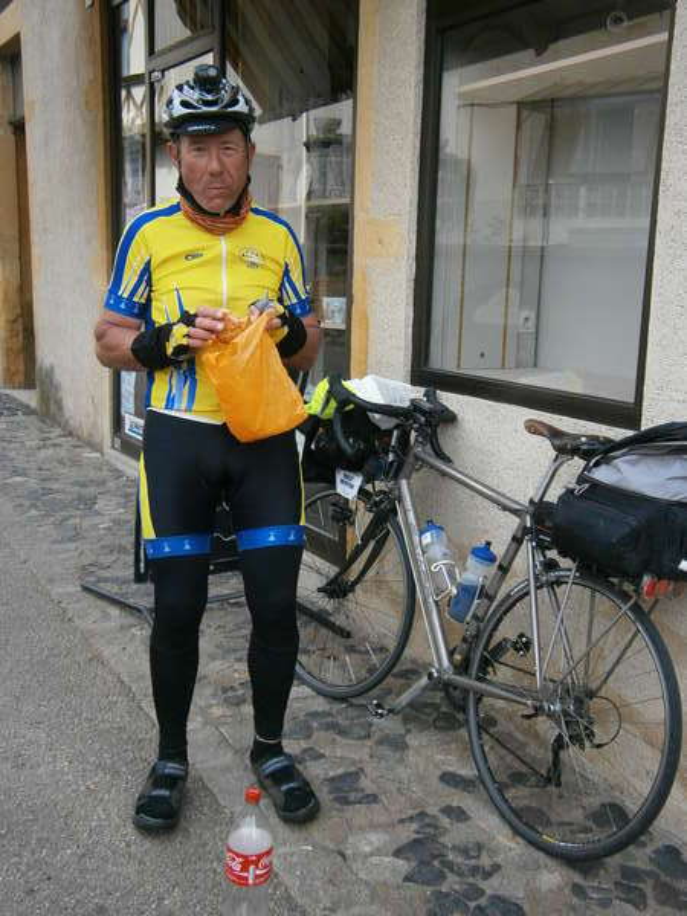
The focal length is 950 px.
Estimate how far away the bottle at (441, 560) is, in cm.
278.6
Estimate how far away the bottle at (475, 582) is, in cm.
264.3
